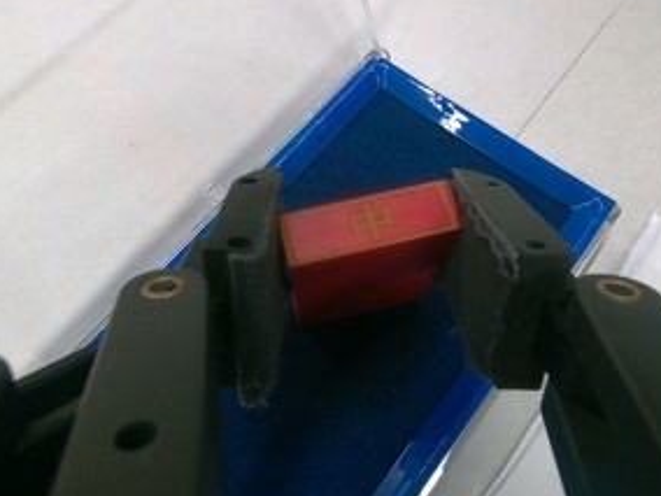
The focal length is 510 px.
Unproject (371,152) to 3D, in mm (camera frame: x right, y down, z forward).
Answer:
(12, -27, 146)

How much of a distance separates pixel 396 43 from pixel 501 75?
0.038 metres

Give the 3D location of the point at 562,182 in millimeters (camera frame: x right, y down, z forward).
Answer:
(64, -18, 140)

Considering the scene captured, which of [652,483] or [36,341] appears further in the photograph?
[36,341]

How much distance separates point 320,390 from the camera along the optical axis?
0.393 feet

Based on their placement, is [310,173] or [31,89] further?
[31,89]

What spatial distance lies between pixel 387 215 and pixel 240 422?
2.55 inches

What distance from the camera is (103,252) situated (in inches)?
5.91

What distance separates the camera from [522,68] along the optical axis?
0.175 meters

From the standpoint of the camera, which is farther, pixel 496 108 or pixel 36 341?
pixel 496 108

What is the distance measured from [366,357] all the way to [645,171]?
11.0 centimetres

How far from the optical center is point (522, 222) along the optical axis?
7.9 centimetres

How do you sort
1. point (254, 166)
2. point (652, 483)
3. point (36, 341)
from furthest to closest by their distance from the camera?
point (254, 166), point (36, 341), point (652, 483)

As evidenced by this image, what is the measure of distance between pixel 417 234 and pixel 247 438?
0.066 meters

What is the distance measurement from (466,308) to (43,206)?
0.134m

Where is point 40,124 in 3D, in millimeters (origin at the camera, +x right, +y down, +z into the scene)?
(-96, -41, 168)

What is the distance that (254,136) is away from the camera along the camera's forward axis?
0.166 metres

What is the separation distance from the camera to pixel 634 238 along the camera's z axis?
0.149 metres

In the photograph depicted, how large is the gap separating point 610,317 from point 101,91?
169mm

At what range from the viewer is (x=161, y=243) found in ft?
0.496

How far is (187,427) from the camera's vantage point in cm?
5.0

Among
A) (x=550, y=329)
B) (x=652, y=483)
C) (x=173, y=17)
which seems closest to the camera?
(x=652, y=483)

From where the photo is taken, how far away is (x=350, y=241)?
81 mm
